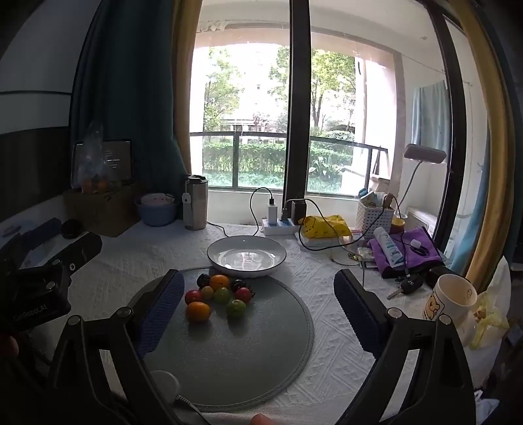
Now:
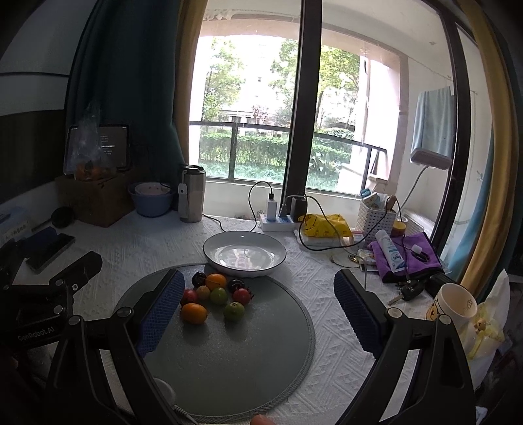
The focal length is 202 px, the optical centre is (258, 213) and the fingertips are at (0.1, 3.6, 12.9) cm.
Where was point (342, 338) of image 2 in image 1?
[341, 331]
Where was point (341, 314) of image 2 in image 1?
[340, 309]
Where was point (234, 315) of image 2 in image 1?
[236, 312]
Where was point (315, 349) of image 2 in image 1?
[313, 342]
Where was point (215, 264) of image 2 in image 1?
[219, 266]
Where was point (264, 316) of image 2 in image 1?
[265, 313]
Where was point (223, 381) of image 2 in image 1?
[224, 373]
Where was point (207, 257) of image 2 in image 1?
[211, 260]
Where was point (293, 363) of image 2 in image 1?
[292, 355]
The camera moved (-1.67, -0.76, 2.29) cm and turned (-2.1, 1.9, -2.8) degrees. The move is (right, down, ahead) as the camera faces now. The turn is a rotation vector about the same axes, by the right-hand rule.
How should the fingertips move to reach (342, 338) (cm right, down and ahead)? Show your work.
Same point in image 1: (341, 331)
Lens distortion: too large to triangulate
Depth by eye ≈ 24.2 cm
Right of the camera ≈ 12.7 cm
Down from the camera ≈ 18.7 cm
Offset = (right, down, depth) - fingertips = (12.7, 18.7, 24.2) - (0.1, 3.6, 12.9) = (12.6, 15.1, 11.3) cm
Between the fingers? no
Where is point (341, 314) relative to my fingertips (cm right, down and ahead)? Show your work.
Same point in image 1: (340, 309)
Lens distortion: too large to triangulate
Depth by eye ≈ 29.1 cm
Right of the camera ≈ 14.1 cm
Down from the camera ≈ 17.1 cm
Offset = (right, down, depth) - fingertips = (14.1, 17.1, 29.1) - (0.1, 3.6, 12.9) = (14.0, 13.5, 16.2) cm
Between the fingers? no
